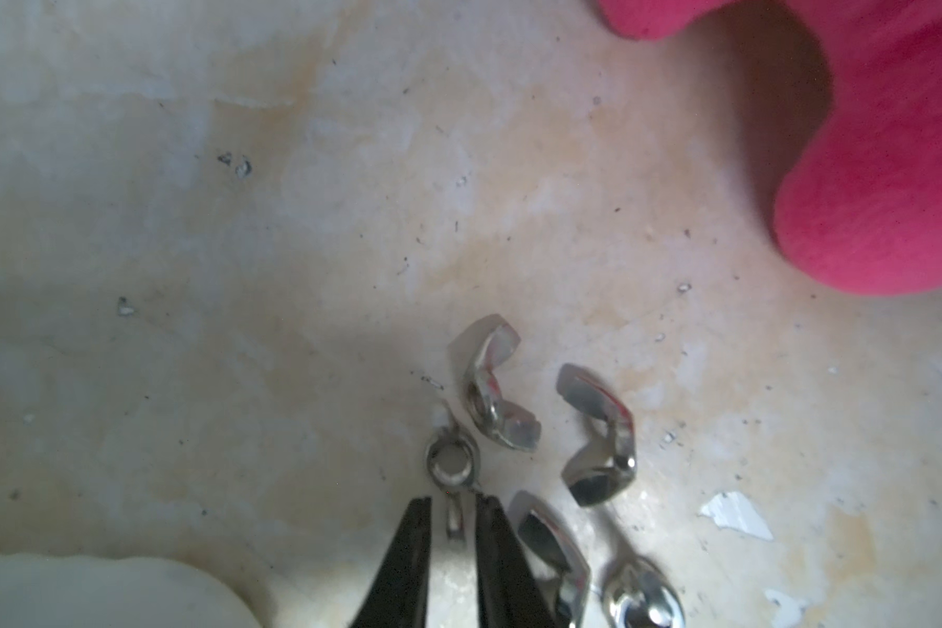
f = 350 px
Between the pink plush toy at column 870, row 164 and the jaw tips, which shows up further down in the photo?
the jaw tips
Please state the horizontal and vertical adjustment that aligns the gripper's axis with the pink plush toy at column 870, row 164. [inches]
right 2.9, up 3.2
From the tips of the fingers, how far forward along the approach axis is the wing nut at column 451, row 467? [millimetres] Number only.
9
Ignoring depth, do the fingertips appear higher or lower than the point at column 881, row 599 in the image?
higher
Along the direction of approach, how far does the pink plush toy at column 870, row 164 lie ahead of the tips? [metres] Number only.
0.007
